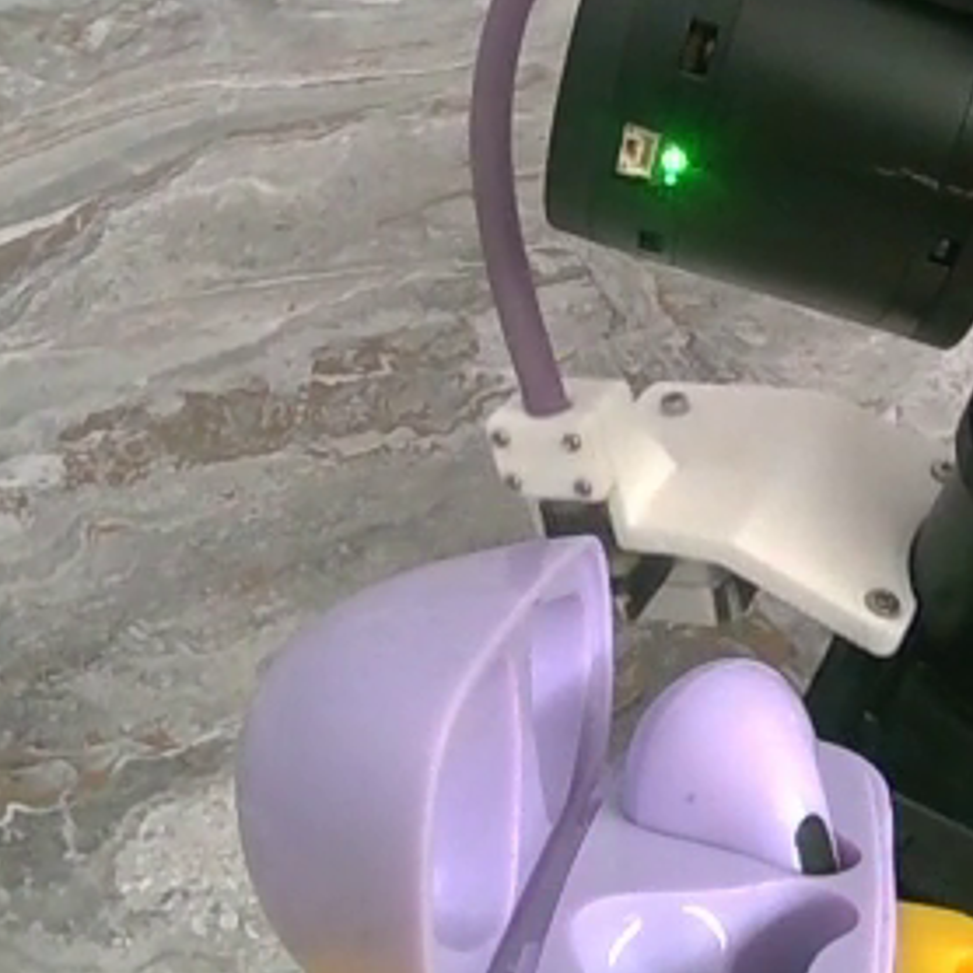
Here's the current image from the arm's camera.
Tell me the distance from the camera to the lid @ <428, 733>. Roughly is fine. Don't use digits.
sixty-nine millimetres
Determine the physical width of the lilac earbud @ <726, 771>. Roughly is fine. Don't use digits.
twelve millimetres
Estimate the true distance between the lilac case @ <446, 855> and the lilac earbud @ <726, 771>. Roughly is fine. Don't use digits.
twenty-one millimetres
